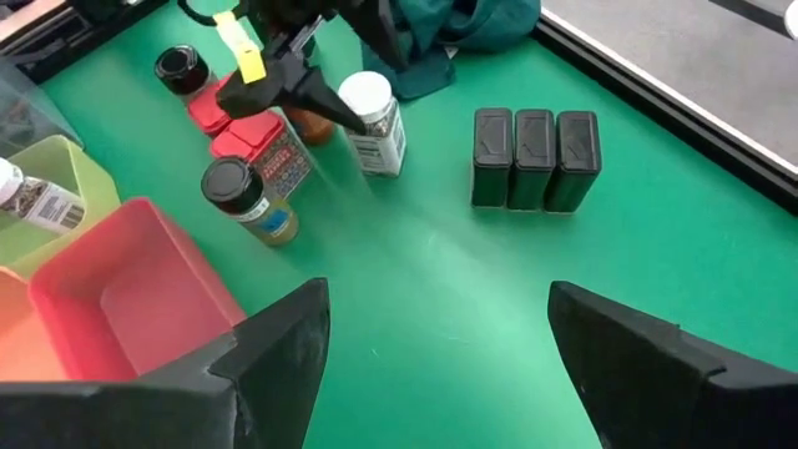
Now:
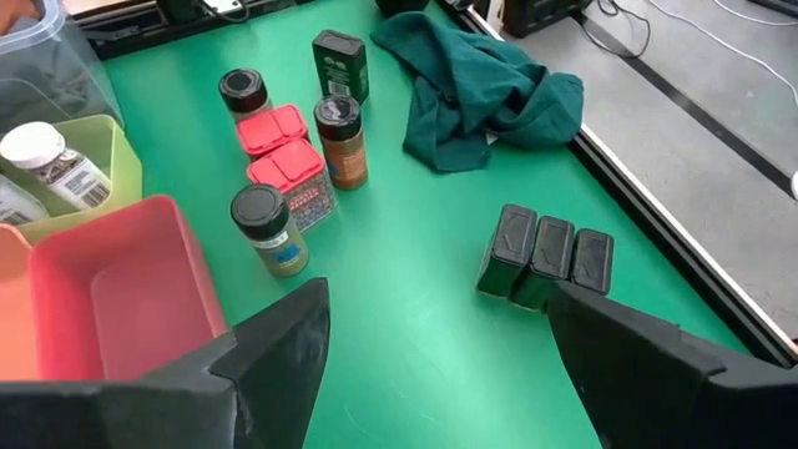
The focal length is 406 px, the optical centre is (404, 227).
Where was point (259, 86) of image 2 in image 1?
[196, 61]
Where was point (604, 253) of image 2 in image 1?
[588, 131]
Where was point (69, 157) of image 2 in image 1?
[32, 186]
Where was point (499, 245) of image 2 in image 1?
[480, 152]
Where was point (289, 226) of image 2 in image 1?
[268, 193]
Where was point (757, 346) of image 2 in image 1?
[768, 185]
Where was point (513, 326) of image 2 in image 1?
[516, 232]
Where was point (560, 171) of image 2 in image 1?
[530, 64]
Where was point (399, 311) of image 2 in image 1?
[401, 247]
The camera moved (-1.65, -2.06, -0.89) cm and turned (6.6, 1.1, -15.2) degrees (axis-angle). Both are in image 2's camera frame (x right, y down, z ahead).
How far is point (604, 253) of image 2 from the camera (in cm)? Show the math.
Match in image 1: (588, 131)
Lens distortion: small
With the camera's turn undone = (588, 131) rotated by (-6.6, -1.1, 15.2) degrees = (589, 228)
Disparity in y = 228 - 253 = -25 px
Pixels from centre = 228 - 227 = 1 px
Depth = (focal length · move down - pixels from centre · move ahead) / disparity = (406 · (-2.06) - 1 · (-0.89)) / (-25) = (-836.36 - (-0.89)) / (-25) = -835.47 / (-25) = 33.4 cm
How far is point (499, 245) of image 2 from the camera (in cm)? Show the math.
Match in image 1: (480, 152)
Lens distortion: small
With the camera's turn undone = (480, 152) rotated by (-6.6, -1.1, 15.2) degrees = (482, 220)
Disparity in y = 220 - 245 = -25 px
Pixels from centre = 220 - 227 = -7 px
Depth = (focal length · move down - pixels from centre · move ahead) / disparity = (406 · (-2.06) - (-7) · (-0.89)) / (-25) = (-836.36 - 6.23) / (-25) = -842.59 / (-25) = 33.7 cm
